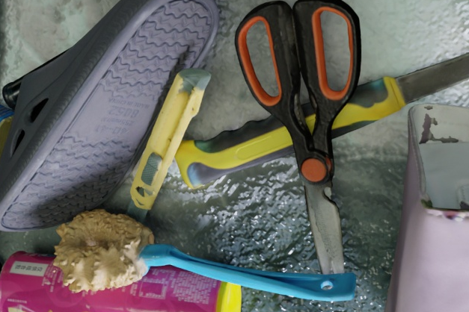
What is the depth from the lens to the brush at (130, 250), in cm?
55.4
